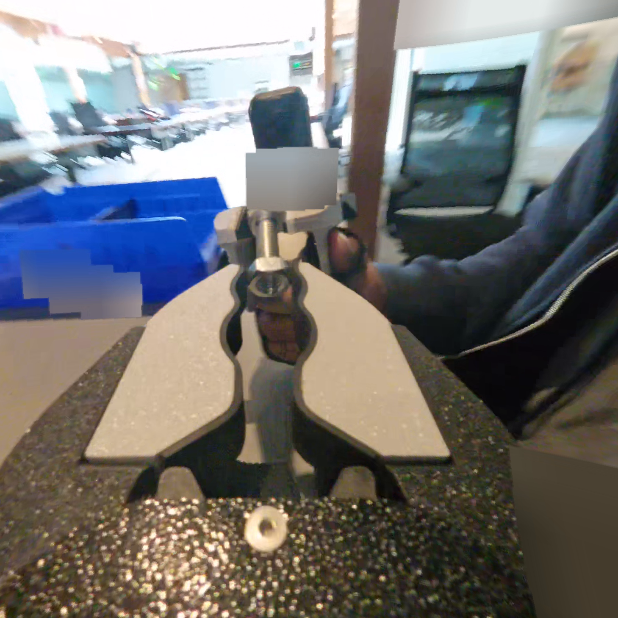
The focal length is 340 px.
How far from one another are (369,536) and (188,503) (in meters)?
0.027

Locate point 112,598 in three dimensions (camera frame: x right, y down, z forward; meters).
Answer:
(-0.025, 0.036, 0.041)

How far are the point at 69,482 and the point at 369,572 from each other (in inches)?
1.94

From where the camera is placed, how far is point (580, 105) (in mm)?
3004

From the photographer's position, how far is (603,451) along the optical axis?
9.19 inches

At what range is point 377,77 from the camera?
152.3 cm

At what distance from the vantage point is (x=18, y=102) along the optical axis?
4357 millimetres

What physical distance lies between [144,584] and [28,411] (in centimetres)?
28.7

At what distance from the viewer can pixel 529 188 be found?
4.845 feet

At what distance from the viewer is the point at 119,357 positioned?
78mm

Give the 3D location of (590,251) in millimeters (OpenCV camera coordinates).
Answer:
(174, -37, 236)

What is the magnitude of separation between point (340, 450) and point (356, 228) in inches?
73.65

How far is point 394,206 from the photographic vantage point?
5.068 feet

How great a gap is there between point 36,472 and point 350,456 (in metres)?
0.056

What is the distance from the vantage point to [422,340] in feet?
1.058

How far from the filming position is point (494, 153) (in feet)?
4.991

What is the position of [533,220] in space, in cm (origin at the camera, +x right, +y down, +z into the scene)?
(21.0, -8.6, 35.1)
